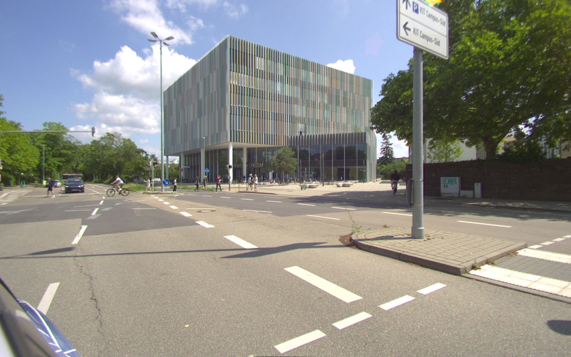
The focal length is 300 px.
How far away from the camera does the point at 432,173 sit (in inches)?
844

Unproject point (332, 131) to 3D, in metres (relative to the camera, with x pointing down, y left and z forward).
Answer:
(-11.03, -12.88, 74.00)

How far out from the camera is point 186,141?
2979 inches

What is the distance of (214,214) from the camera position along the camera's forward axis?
11581 mm

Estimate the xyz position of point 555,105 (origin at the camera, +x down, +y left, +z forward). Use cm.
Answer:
(-307, -1208, 1304)

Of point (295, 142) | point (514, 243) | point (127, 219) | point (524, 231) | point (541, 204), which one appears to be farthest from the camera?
point (295, 142)

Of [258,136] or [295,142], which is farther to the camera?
[295,142]

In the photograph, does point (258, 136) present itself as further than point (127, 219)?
Yes

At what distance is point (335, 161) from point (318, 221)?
53.9 meters

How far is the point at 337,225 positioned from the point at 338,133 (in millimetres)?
68934

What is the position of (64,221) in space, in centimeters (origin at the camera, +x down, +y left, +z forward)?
(156, 784, 1073)

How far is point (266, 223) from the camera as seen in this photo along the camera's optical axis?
29.4 ft

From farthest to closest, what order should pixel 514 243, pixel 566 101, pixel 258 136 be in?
pixel 258 136, pixel 566 101, pixel 514 243

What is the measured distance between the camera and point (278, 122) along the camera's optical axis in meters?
64.0

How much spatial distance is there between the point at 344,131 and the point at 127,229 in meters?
72.0

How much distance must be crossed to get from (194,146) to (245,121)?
61.4 feet

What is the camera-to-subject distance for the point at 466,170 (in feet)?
64.8

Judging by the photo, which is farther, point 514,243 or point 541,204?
point 541,204

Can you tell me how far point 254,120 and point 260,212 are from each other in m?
50.1

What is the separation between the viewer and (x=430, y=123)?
15787 mm

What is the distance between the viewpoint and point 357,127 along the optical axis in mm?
79713

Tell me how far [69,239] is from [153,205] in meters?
9.58

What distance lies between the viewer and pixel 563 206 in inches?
563
